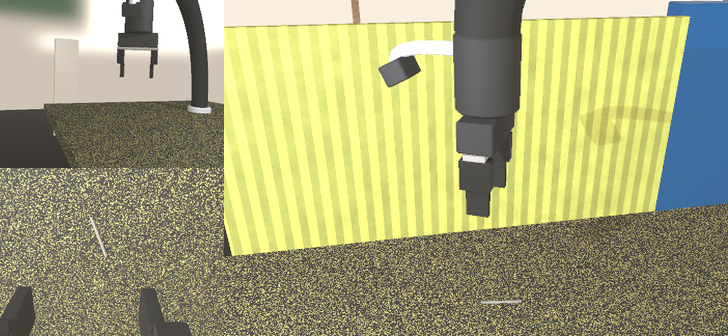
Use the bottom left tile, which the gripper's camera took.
the spot at pixel [176, 186] depth (from camera): 262 millimetres.
line length the spot at pixel [206, 292] to the spot at pixel [150, 229]: 112 millimetres.
the spot at pixel [206, 292] camera distance: 321 millimetres.
distance from camera to the spot at pixel [20, 262]: 296 millimetres.
lens-to-spot at pixel [135, 194] distance: 264 millimetres.
the spot at pixel [150, 229] depth estimate: 282 millimetres.
the spot at pixel [0, 294] to the spot at pixel [1, 232] straight line: 84 millimetres.
